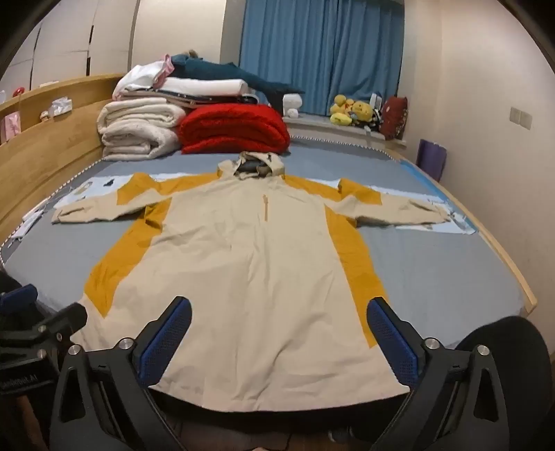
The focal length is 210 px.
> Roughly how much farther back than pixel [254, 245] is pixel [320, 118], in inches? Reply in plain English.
It's 45.2 inches farther away.
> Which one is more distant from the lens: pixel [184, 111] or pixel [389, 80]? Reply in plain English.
Pixel [389, 80] is the farther one.
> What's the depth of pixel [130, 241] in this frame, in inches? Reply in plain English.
Around 17.0 inches.
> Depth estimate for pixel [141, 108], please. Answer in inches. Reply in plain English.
Pixel [141, 108] sits about 33.3 inches away.
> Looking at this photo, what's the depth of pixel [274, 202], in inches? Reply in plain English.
Maybe 25.0 inches.
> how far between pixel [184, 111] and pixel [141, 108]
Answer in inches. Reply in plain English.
Just about 10.5 inches.
